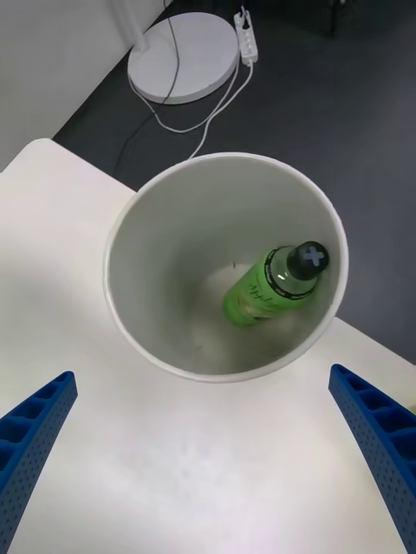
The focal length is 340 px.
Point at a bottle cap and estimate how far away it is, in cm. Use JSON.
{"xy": [308, 260], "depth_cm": 28.8}
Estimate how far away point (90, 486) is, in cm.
46.0
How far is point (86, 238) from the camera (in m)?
0.592
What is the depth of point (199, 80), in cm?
159.5
